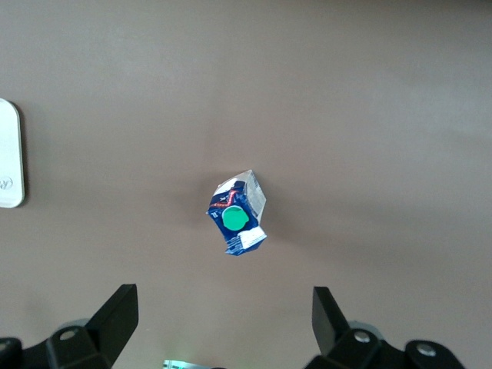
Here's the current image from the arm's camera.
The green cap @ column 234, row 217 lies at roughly 0.396m from the camera.
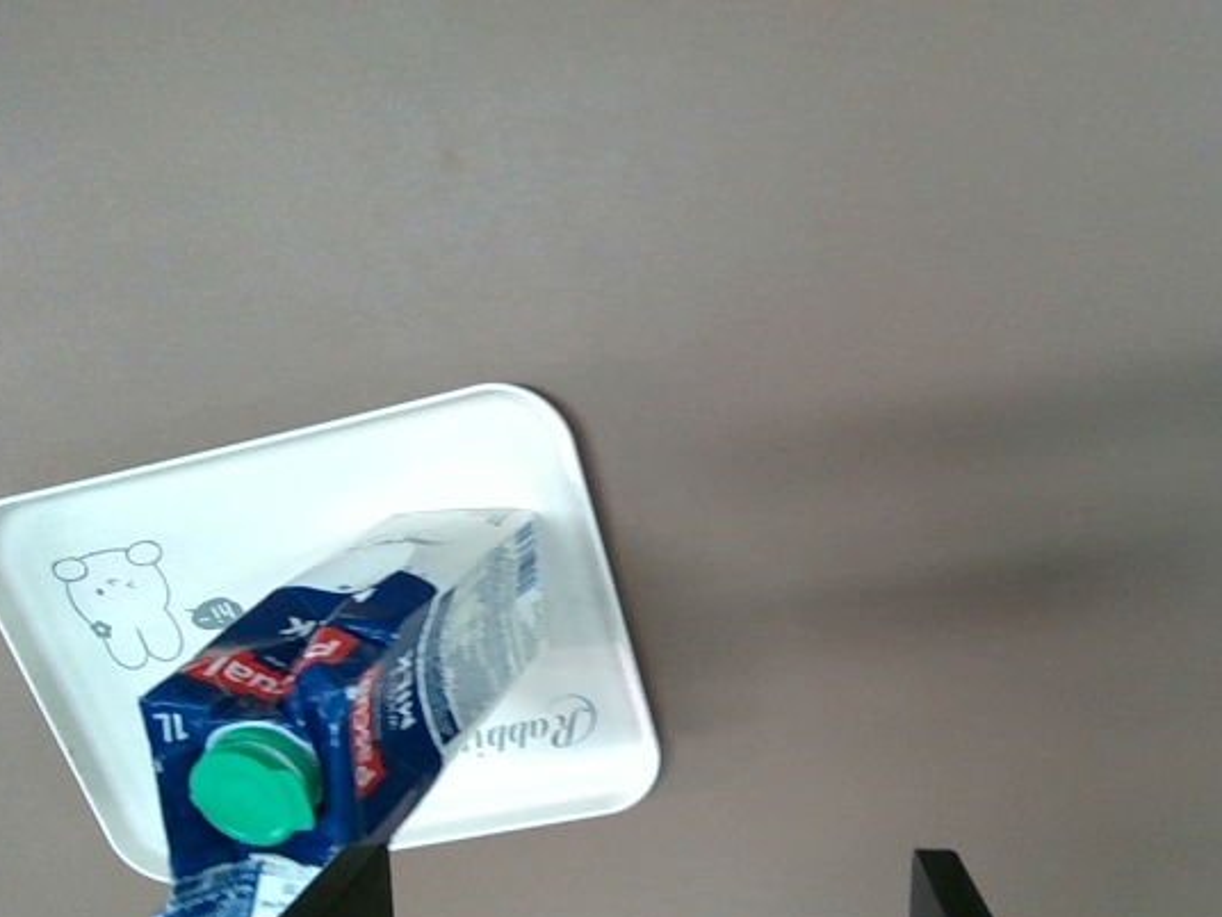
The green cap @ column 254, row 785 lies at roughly 0.232m from the camera.
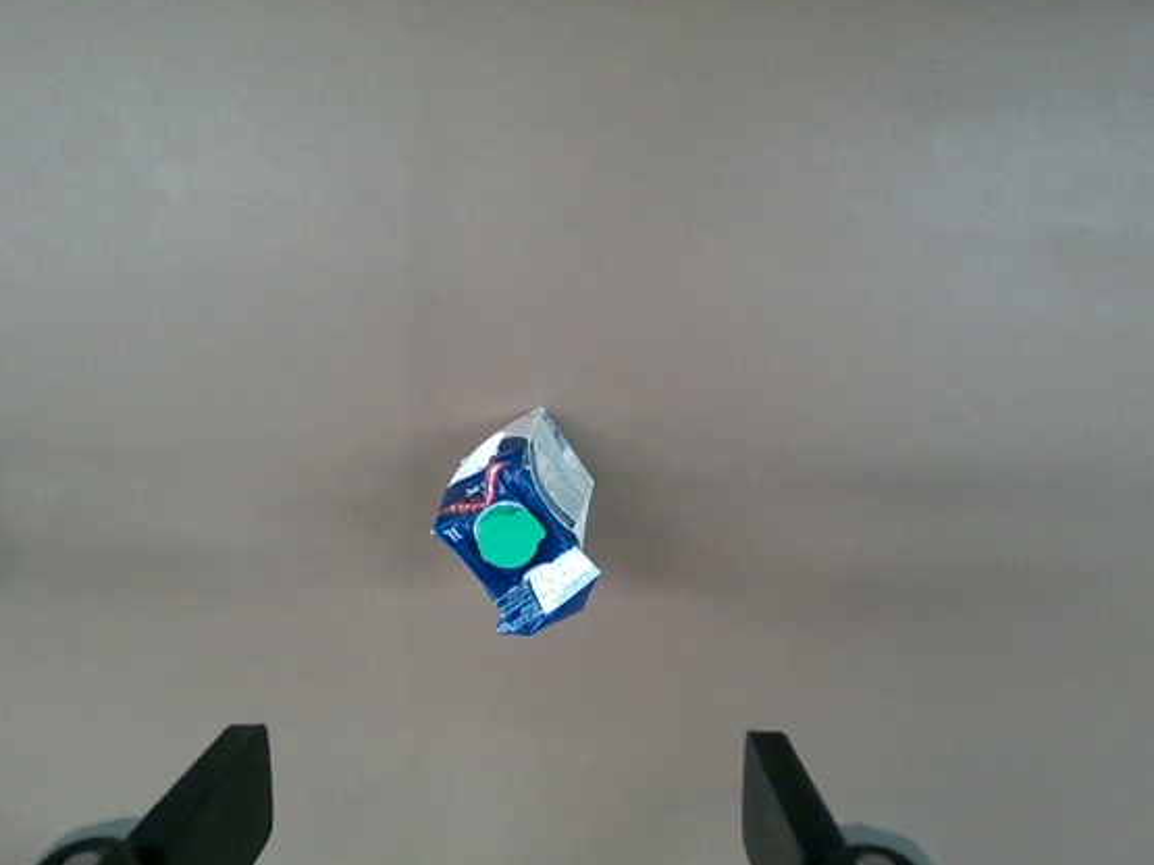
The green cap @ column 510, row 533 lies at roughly 0.397m from the camera.
